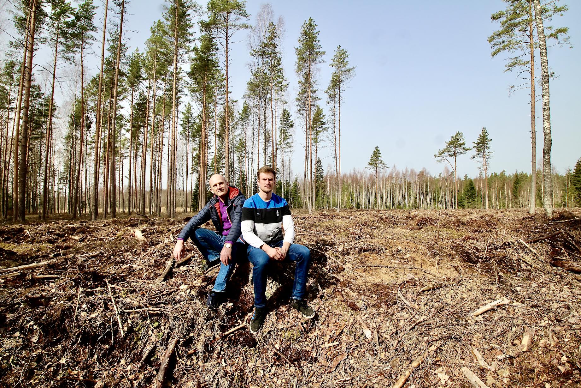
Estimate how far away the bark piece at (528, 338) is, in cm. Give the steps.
Edges: (531, 327), (523, 351)
Real span ≈ 27.1 cm
Span in the image = √((531 − 523)² + (351 − 327)²) = 25 px
Focal length ≈ 230 px
Distance = focal length × real span / span in the image = 230 × 27.1 / 25 = 249.3 cm
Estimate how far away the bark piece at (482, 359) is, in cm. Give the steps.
Edges: (472, 348), (487, 368)
Real span ≈ 26.6 cm
Span in the image = √((487 − 472)² + (368 − 348)²) = 25 px
Distance = focal length × real span / span in the image = 230 × 26.6 / 25 = 244.7 cm
